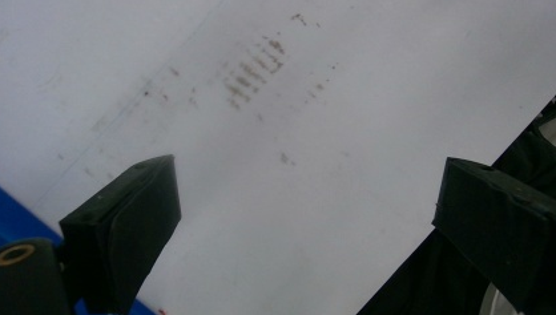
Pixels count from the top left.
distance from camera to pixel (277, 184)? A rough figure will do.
11 inches
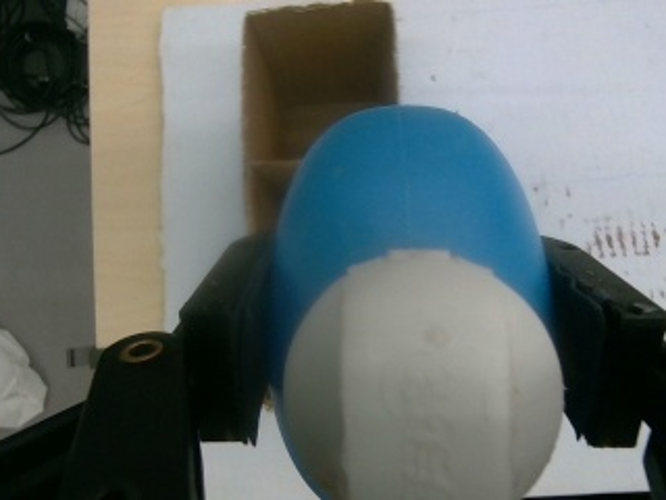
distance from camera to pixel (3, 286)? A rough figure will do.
46 inches
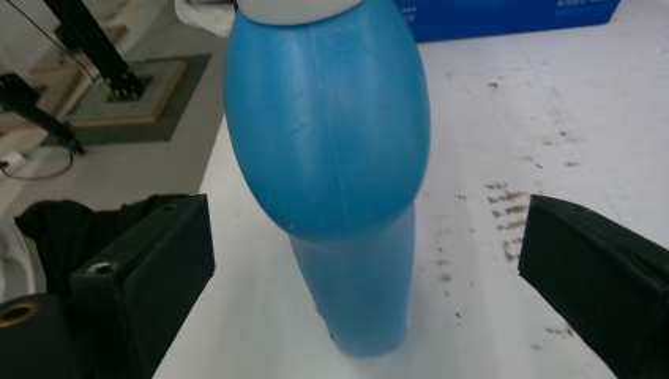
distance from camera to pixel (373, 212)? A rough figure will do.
3 inches
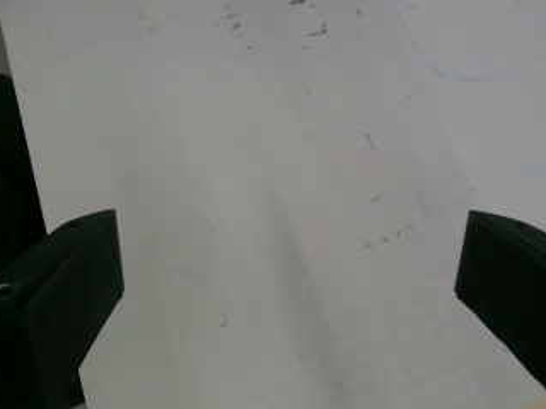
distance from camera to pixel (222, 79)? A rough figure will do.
11 inches
